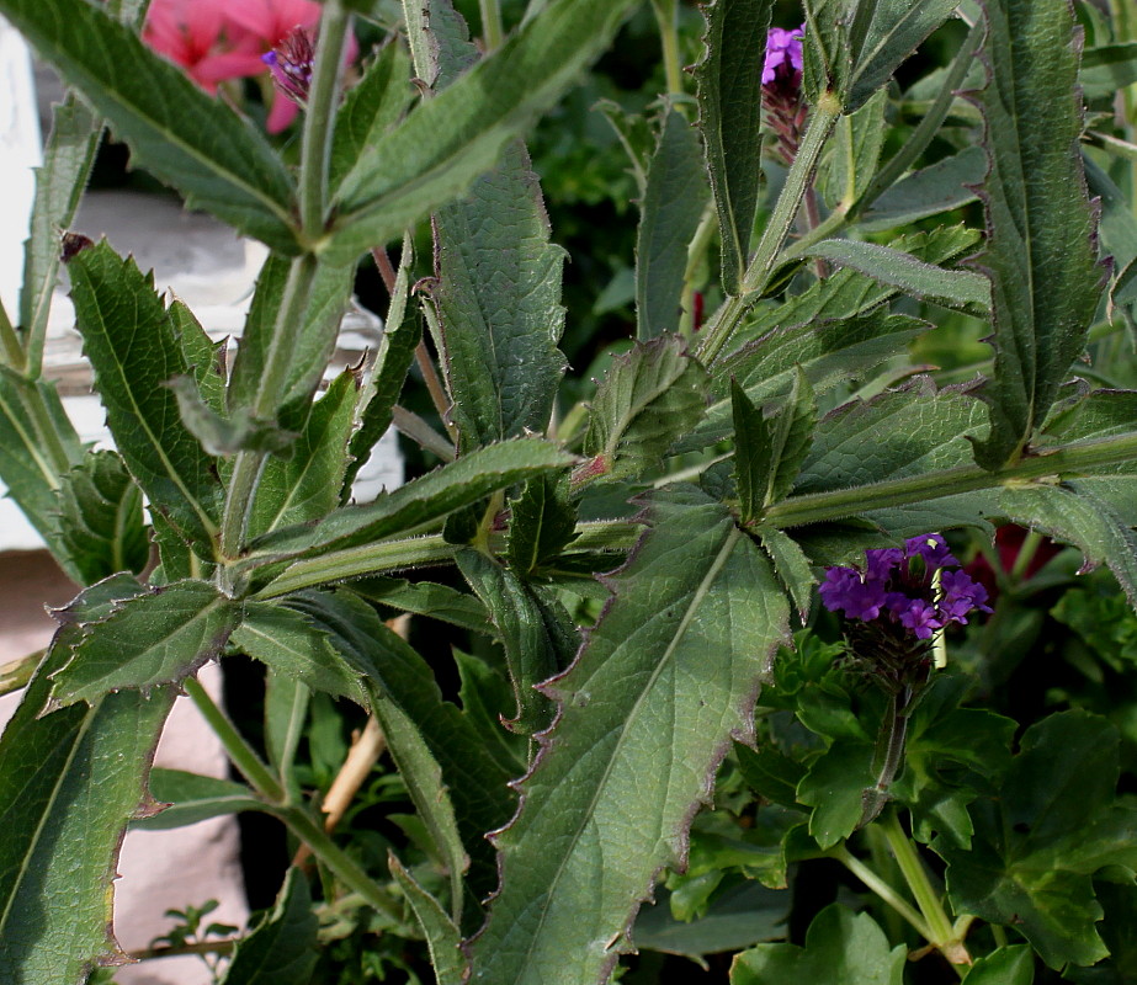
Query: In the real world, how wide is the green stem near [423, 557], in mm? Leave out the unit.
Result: 4
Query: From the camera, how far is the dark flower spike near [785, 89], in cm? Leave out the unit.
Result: 34.2
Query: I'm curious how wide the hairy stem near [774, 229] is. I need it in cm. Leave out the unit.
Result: 0.4
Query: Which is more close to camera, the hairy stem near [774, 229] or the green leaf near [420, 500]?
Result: green leaf
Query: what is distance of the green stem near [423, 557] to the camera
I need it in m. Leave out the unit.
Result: 0.267
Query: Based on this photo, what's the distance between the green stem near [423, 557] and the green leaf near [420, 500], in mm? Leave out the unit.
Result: 37
